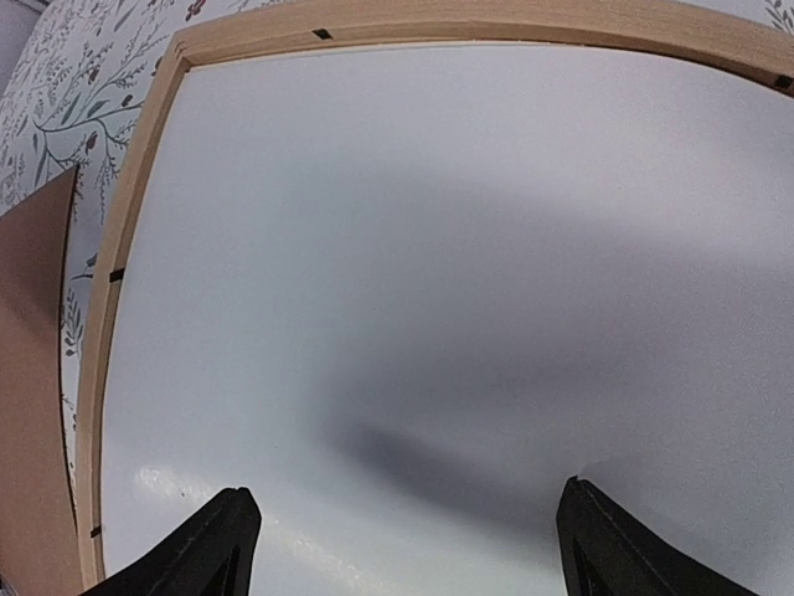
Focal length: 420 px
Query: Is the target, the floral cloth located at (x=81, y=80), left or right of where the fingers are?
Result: left
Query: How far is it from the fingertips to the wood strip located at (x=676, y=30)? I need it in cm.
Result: 14.1
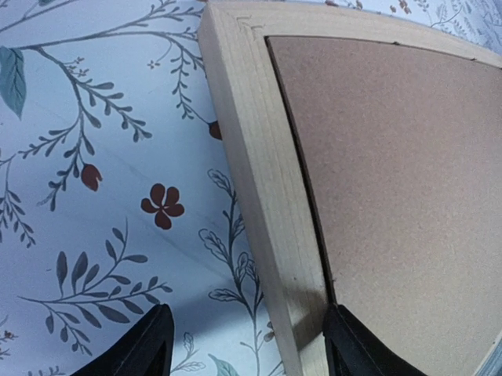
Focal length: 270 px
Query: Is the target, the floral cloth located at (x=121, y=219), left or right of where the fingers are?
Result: left
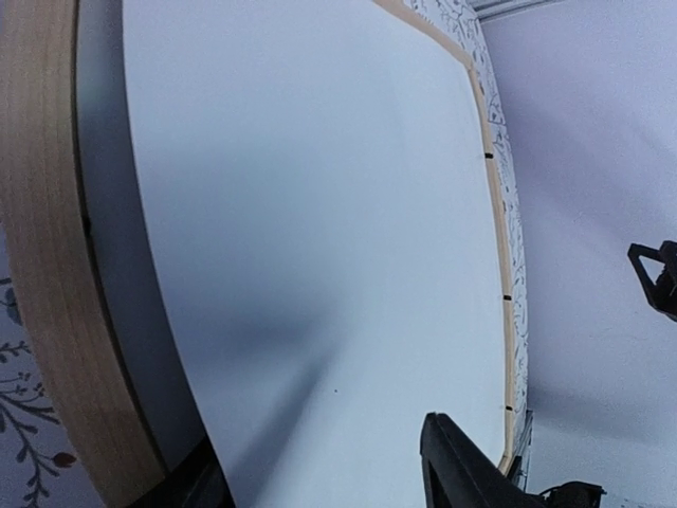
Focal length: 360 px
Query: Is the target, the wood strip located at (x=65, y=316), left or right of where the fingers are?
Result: left
